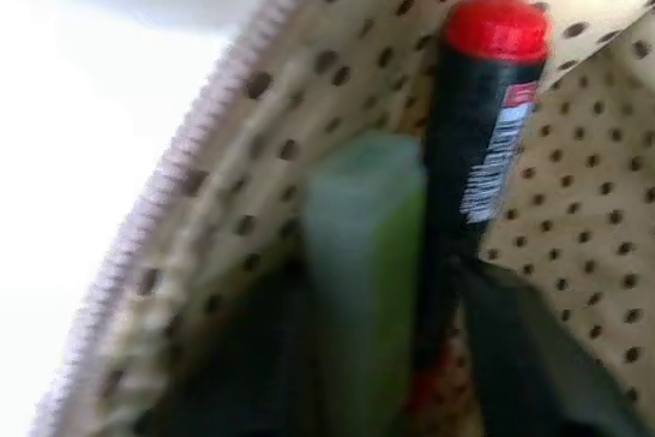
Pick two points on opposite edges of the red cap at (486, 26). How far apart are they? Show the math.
Actual size ≈ 1.7 cm
Edge pixels: (445, 23), (548, 32)
Size in the image = sqrt((548 - 445)^2 + (32 - 23)^2) = 103 px
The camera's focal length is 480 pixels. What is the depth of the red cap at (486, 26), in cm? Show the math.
Depth = focal length * actual size / size in the image = 480 * 1.7 / 103 = 7.9 cm
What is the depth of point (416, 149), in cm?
8.3
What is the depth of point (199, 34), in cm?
12.2
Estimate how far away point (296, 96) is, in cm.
7.0
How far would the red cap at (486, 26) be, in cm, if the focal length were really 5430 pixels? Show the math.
Depth = focal length * actual size / size in the image = 5430 * 1.7 / 103 = 89.6 cm
